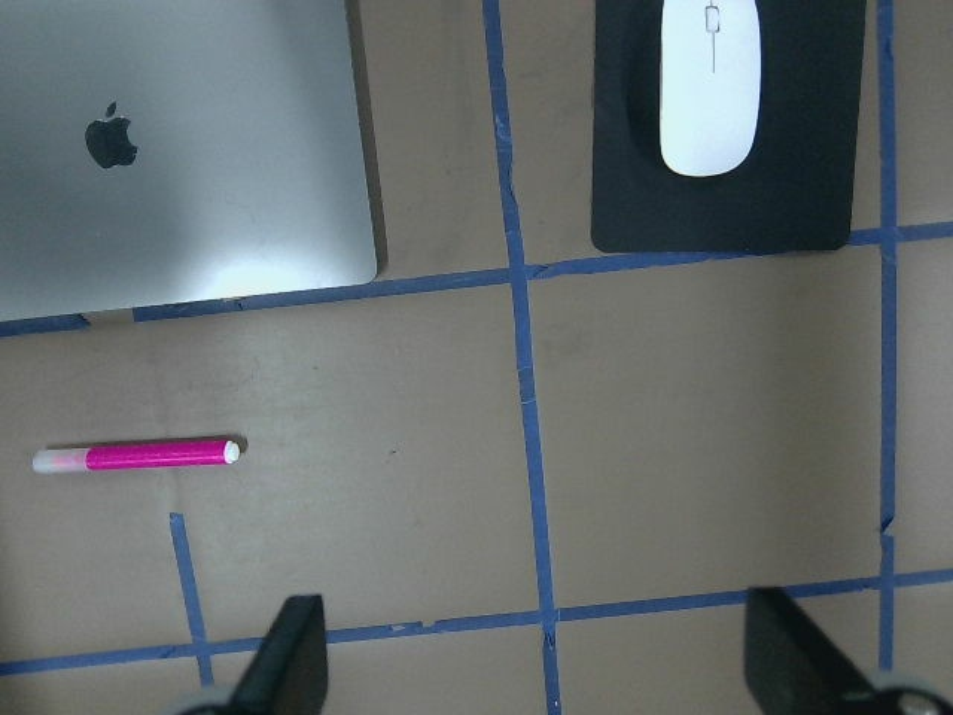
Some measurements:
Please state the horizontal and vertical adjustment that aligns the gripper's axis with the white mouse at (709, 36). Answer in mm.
Right 122 millimetres / up 223 millimetres
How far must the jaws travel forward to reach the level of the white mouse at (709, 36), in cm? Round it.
26 centimetres
